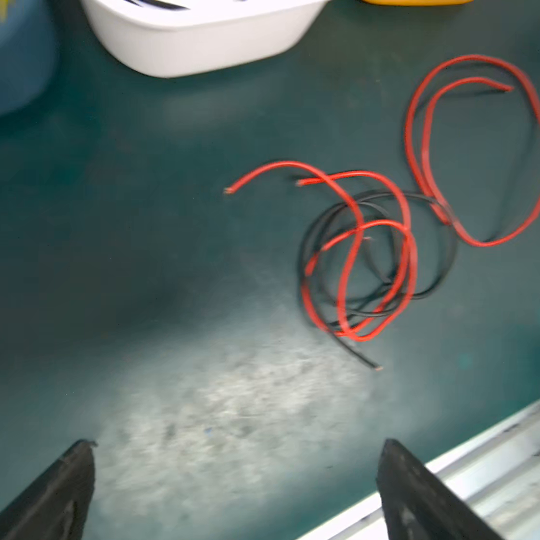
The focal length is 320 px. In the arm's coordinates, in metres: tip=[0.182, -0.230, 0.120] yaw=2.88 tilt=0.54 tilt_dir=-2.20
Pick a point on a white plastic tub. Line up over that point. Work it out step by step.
White plastic tub: pixel (167, 43)
Spot straight below the gripper: (191, 369)
Offset right in the picture ≈ -0.016 m
Offset up in the picture ≈ 0.165 m
Picture right, in the arm's axes = (cos(yaw), sin(yaw)) = (cos(2.88), sin(2.88)) = (-0.966, 0.259)
Picture up, in the arm's axes = (-sin(yaw), cos(yaw)) = (-0.259, -0.966)
Move = offset right × picture right + offset up × picture up = -0.016 × (-0.966, 0.259) + 0.165 × (-0.259, -0.966) = (-0.027, -0.164) m
Goal = tip + move = (0.182, -0.230) + (-0.027, -0.164) = (0.155, -0.394) m
Distance to move = √((-0.027)² + (-0.164)²) = 0.166 m
Lined up to begin with (within 0.02 m)? 0.166 ≥ 0.02, so no
